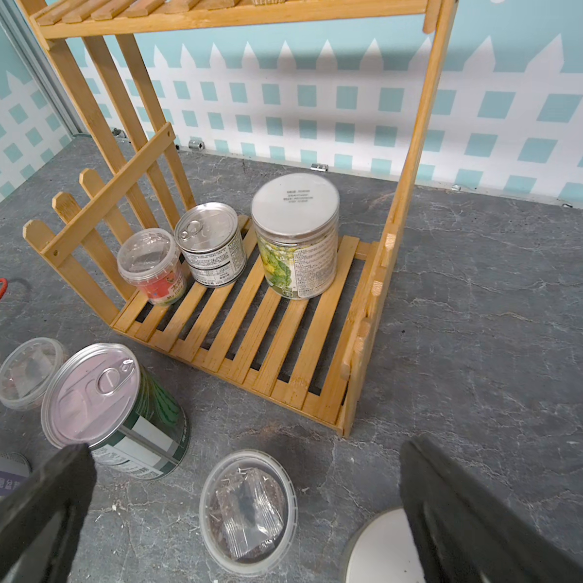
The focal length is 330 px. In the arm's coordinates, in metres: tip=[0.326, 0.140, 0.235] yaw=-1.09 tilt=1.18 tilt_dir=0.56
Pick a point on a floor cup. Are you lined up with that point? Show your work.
Floor cup: pixel (247, 510)
Where the gripper would land, going straight down: (289, 532)
Error right in the image ≈ -0.029 m
Error up in the image ≈ 0.013 m
Image right, in the arm's axes = (cos(yaw), sin(yaw)) = (cos(-1.09), sin(-1.09)) = (0.462, -0.887)
Image up, in the arm's axes = (-sin(yaw), cos(yaw)) = (0.887, 0.462)
Move = error right × image right + error up × image up = -0.029 × (0.462, -0.887) + 0.013 × (0.887, 0.462) = (-0.002, 0.032) m
Goal = tip + move = (0.326, 0.140) + (-0.002, 0.032) = (0.324, 0.172) m
Length of the move = √((-0.002)² + 0.032²) = 0.032 m
Lined up (within 0.02 m)? 0.032 ≥ 0.02, so no
